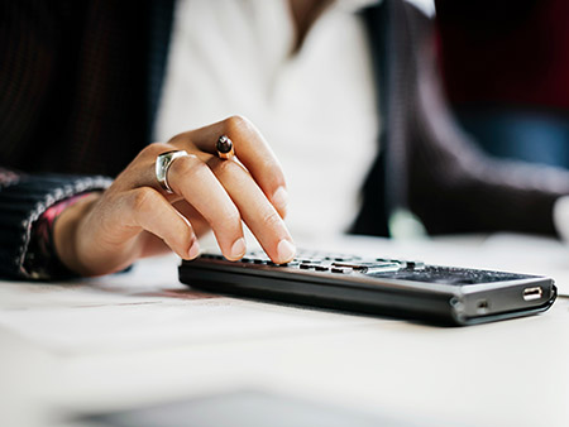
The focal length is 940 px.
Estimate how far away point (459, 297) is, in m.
0.392
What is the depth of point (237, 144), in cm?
50.6
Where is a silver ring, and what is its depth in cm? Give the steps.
Position in the image: (166, 166)
Opposite edges: (161, 186), (173, 150)
Apparent size = sqrt((173 - 161)^2 + (186 - 150)^2) = 38 px
Real size: about 2.0 cm
Depth = focal length * real size / apparent size = 940 * 2.0 / 38 = 49.5 cm
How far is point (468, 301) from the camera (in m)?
0.395
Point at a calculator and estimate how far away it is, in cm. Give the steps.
Position in the image: (376, 286)
Opposite edges: (178, 270), (553, 301)
Apparent size = sqrt((553 - 178)^2 + (301 - 270)^2) = 376 px
Real size: about 16.9 cm
Depth = focal length * real size / apparent size = 940 * 16.9 / 376 = 42.2 cm
